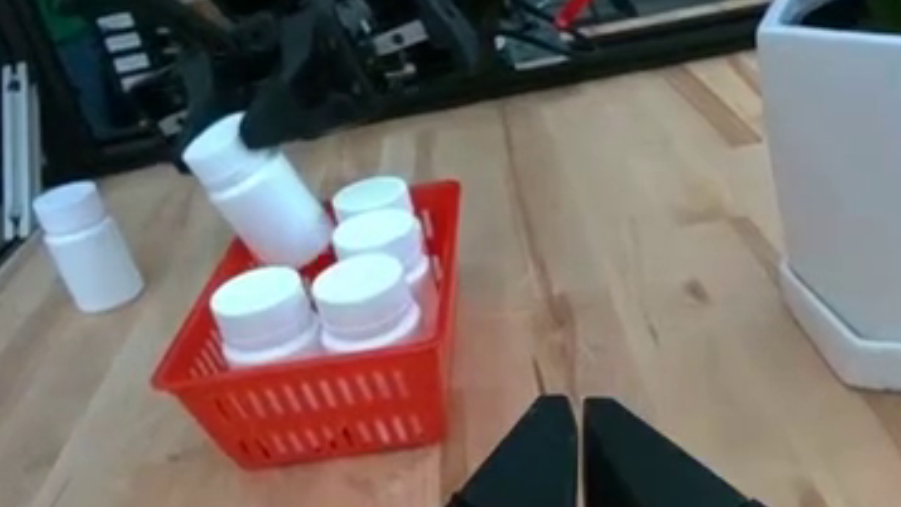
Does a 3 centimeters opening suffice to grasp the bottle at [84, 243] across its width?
no

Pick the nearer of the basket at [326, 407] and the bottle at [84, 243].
Between the basket at [326, 407] and the bottle at [84, 243], the one closer to the camera is the basket.

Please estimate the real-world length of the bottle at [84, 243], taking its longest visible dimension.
The actual length of the bottle at [84, 243] is close to 7.6 centimeters.

